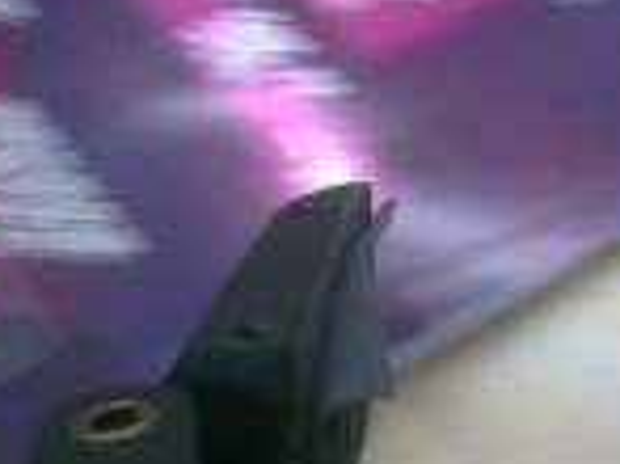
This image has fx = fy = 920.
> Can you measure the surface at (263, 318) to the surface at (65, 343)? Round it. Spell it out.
Four centimetres.
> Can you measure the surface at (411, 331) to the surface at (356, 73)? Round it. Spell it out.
Four centimetres.
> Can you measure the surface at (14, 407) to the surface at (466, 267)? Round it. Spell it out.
Six centimetres.
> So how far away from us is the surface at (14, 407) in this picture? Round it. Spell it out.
Eleven centimetres.
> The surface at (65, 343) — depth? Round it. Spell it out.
Eleven centimetres.
